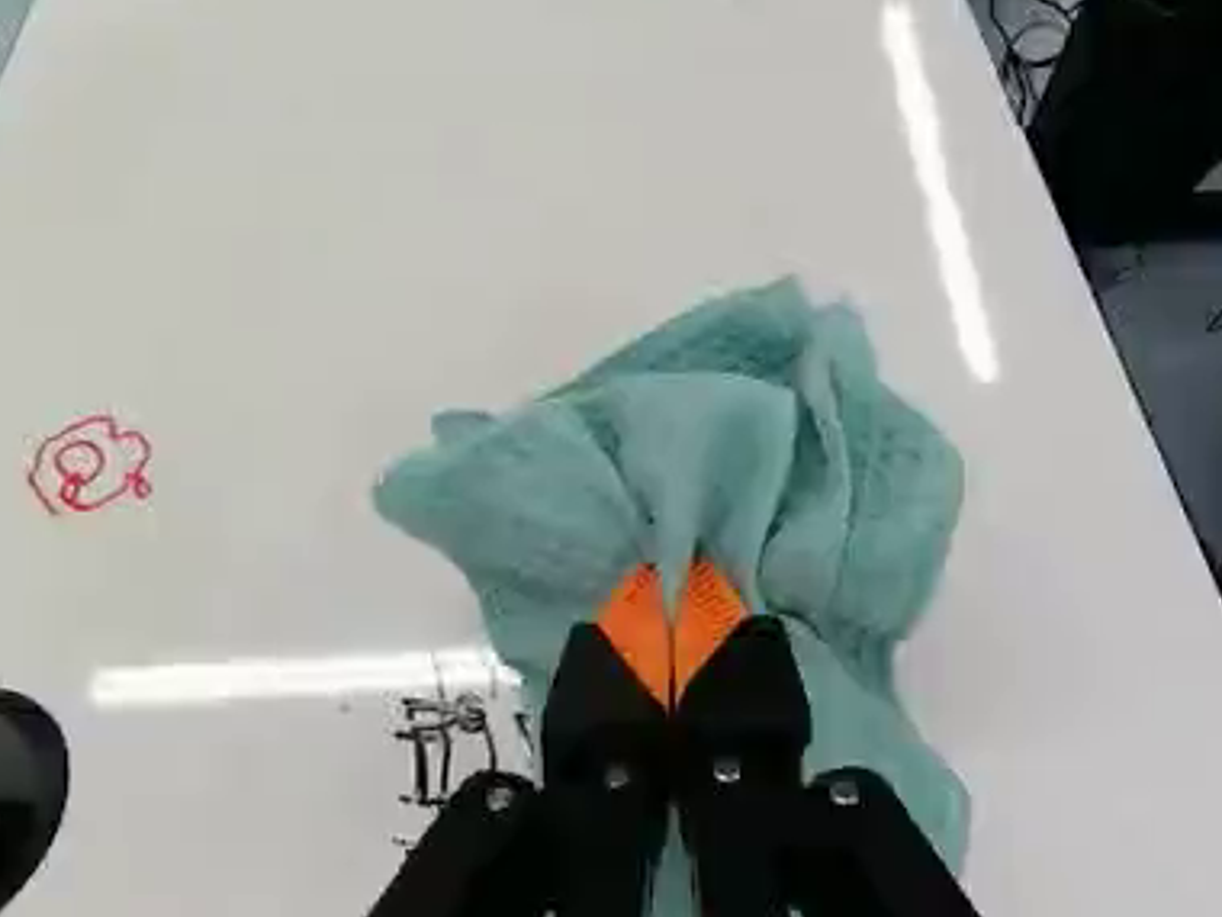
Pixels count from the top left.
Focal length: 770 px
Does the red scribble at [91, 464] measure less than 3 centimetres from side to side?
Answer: No
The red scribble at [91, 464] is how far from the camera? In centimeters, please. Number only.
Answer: 34.5
